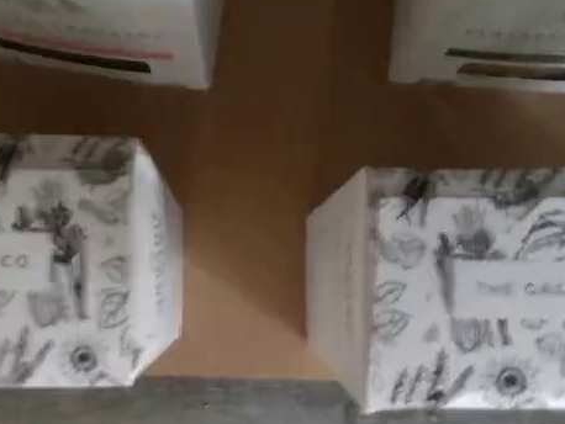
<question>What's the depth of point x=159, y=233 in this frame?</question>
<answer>22.8 centimetres</answer>
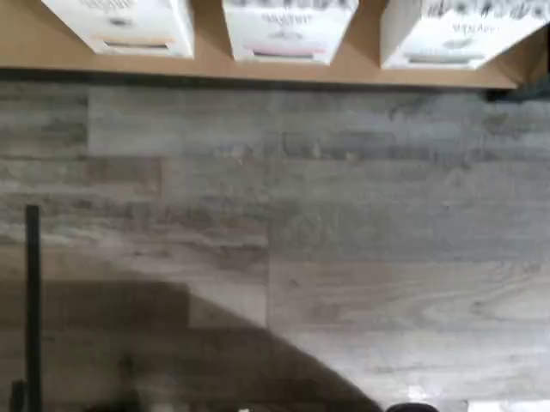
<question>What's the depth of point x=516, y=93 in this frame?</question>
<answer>67.7 centimetres</answer>
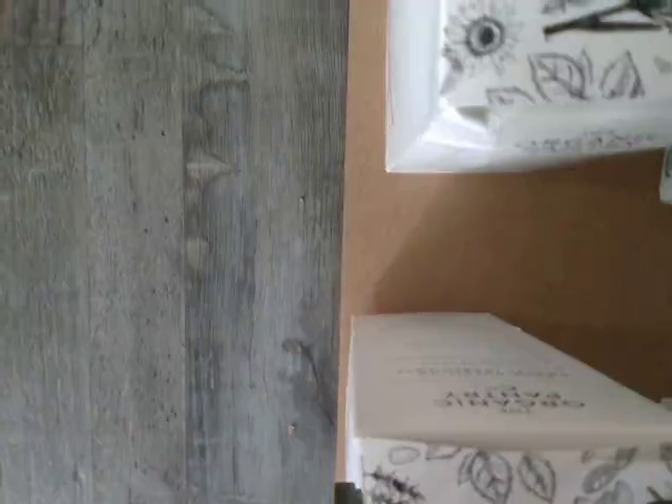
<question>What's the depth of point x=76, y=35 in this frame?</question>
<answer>35.6 centimetres</answer>
